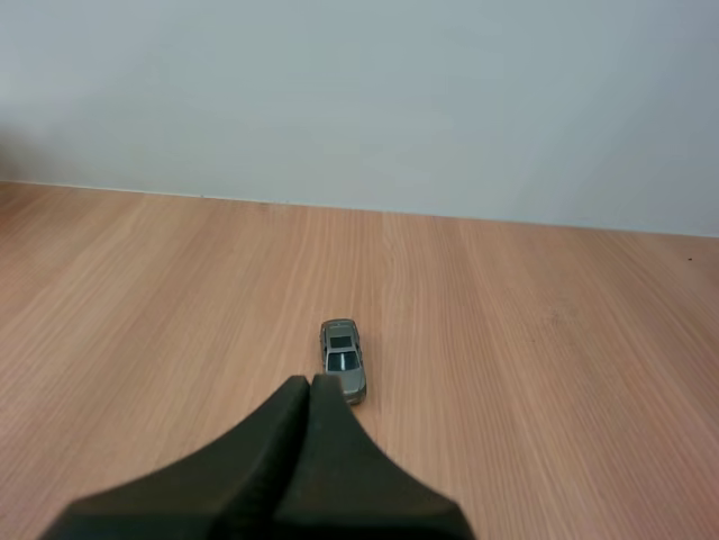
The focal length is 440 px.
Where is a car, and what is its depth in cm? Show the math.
Pixel: (343, 362)
Edges: (322, 364), (362, 358)
Size in pixels = √((362 − 322)² + (364 − 358)²) = 40 px
True size ≈ 2.6 cm
Depth = focal length × true size / size in pixels = 440 × 2.6 / 40 = 28.6 cm
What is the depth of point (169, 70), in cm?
40.8
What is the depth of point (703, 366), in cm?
32.1
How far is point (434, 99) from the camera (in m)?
0.416
